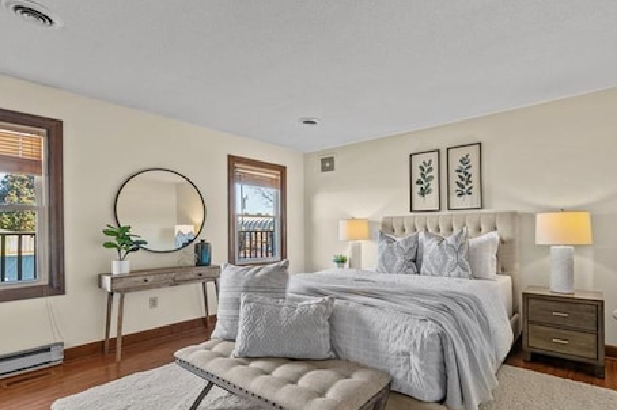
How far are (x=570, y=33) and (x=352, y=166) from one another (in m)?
3.06

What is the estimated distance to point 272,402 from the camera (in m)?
1.46

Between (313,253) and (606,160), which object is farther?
(313,253)

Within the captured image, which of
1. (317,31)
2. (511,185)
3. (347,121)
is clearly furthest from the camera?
(347,121)

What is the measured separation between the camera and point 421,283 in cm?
272

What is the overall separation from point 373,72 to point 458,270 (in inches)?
75.8

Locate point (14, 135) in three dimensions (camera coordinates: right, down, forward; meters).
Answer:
(-2.51, -0.57, 3.29)

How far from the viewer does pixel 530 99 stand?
3.12 m

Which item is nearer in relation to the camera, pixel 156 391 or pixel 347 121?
pixel 156 391

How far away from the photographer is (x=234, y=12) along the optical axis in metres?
2.11

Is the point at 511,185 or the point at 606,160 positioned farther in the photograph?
the point at 511,185

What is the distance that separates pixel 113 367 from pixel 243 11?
3.04m

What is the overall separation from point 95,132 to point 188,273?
5.41ft

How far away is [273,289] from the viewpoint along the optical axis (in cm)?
229

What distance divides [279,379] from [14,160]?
3.15m

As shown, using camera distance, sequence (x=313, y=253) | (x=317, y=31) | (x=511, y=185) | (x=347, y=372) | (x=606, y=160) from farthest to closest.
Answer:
(x=313, y=253), (x=511, y=185), (x=606, y=160), (x=317, y=31), (x=347, y=372)

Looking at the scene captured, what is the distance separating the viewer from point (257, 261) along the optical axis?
4.93 m

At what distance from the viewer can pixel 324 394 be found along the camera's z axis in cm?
143

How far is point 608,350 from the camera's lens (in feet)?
8.56

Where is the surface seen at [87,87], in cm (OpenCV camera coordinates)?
(-193, -102, 335)

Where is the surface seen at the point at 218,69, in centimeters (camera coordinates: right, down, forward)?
(-68, -105, 286)

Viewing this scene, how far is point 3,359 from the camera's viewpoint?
2910mm

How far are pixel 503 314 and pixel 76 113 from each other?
4.25m
